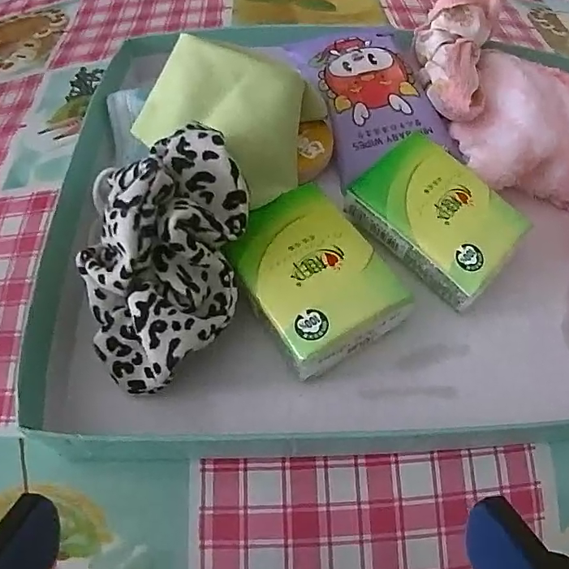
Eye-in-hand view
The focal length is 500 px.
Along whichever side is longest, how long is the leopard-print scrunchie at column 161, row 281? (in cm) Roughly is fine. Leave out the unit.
9
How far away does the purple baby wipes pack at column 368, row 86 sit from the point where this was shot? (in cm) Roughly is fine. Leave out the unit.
21
